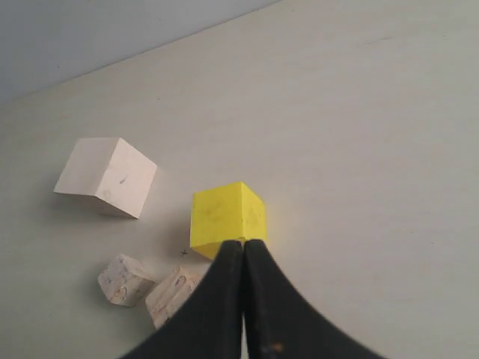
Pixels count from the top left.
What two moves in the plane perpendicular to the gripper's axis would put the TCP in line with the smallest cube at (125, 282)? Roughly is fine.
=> left: 0.12 meters, down: 0.19 meters
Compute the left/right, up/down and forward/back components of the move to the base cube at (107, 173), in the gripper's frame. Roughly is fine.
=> left: 0.15 meters, down: 0.09 meters, forward: 0.30 meters
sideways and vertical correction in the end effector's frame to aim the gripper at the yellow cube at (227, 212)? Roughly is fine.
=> left: 0.01 meters, down: 0.10 meters
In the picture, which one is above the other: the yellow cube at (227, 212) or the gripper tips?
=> the yellow cube at (227, 212)
